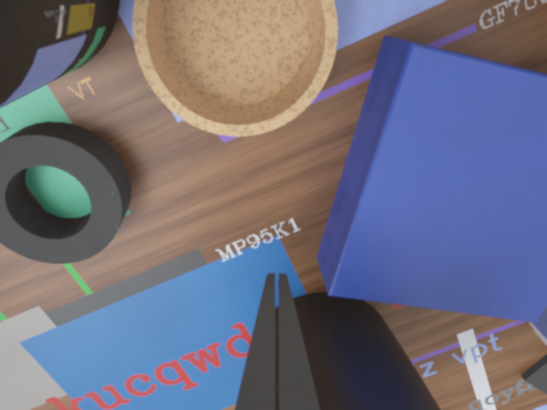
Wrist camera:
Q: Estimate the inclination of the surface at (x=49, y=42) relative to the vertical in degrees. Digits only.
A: 0
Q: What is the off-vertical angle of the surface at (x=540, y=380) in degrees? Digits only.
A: 90
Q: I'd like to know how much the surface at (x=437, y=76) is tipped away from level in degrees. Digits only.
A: 0
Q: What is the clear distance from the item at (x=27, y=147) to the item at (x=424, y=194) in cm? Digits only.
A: 9
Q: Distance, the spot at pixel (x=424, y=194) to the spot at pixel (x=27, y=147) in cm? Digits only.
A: 15
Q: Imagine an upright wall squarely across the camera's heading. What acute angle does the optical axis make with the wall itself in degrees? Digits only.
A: 26
